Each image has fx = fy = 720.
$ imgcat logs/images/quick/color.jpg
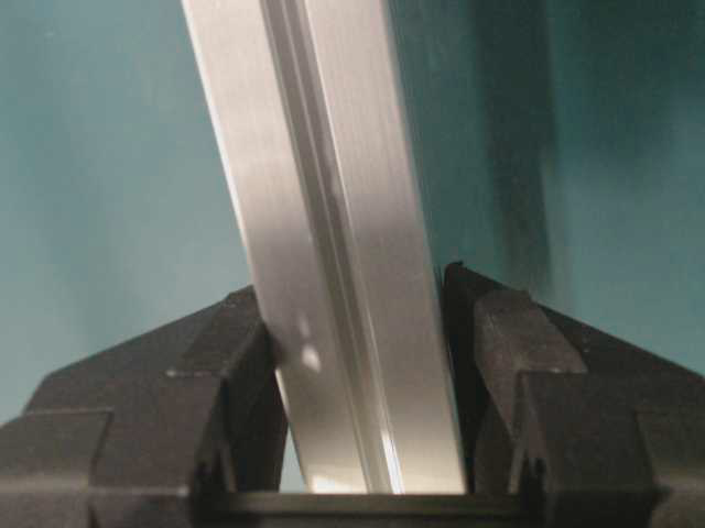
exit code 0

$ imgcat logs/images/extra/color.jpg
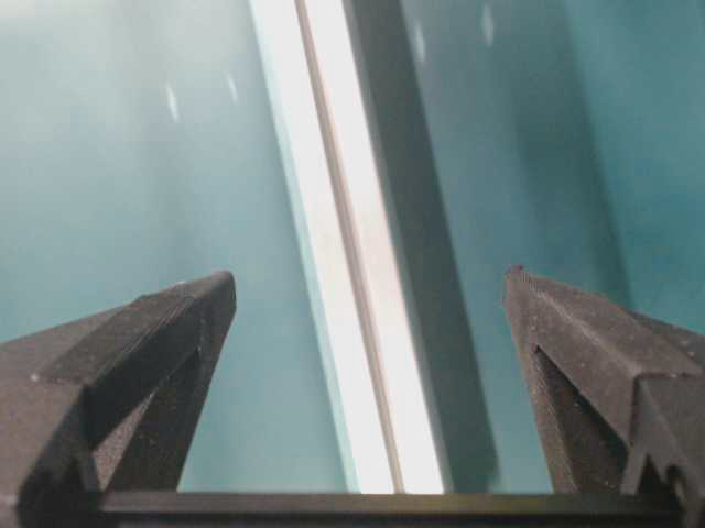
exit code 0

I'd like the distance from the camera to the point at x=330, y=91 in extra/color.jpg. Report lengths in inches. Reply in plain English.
The distance between the lens and the point at x=330, y=91 in extra/color.jpg is 11.6 inches.

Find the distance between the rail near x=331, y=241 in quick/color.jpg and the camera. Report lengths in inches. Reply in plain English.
The rail near x=331, y=241 in quick/color.jpg is at a depth of 4.6 inches.

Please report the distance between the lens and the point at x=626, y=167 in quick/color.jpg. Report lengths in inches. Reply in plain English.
The distance between the lens and the point at x=626, y=167 in quick/color.jpg is 7.5 inches.

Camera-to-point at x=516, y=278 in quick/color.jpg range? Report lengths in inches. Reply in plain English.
The camera sees the point at x=516, y=278 in quick/color.jpg at a depth of 8.0 inches.

